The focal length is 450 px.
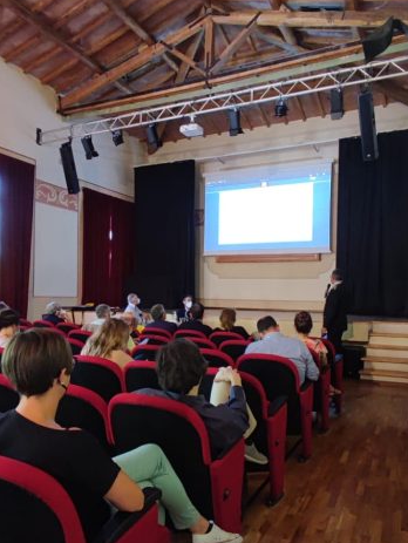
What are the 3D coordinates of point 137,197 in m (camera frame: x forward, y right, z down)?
(11.73, -1.72, -1.85)

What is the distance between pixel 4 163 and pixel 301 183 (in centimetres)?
582

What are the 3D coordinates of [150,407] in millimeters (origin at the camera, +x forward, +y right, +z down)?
(1736, -214, 550)

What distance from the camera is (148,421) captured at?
1.76 metres

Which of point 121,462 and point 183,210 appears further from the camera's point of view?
point 183,210

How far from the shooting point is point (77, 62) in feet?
30.3

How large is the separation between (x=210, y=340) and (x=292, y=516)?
2196 mm

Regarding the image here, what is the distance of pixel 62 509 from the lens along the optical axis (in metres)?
0.98

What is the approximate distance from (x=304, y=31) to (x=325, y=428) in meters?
6.82

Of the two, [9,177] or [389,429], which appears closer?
[389,429]

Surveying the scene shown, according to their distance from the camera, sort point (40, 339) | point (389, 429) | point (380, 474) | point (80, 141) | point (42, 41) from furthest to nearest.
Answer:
point (80, 141)
point (42, 41)
point (389, 429)
point (380, 474)
point (40, 339)

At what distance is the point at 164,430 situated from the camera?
1.74m

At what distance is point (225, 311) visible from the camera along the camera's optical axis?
4.82 meters

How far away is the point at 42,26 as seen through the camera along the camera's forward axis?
312 inches

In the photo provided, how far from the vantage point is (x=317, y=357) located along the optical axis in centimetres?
389

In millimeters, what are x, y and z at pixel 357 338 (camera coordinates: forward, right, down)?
(8169, 2815, 1266)

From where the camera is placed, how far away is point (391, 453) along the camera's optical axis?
11.3 feet

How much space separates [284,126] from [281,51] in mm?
1651

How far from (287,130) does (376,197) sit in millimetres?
2514

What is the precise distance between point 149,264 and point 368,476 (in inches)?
354

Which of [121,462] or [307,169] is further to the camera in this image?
[307,169]

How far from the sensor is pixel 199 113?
817 centimetres

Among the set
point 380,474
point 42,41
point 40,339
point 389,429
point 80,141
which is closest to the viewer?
point 40,339
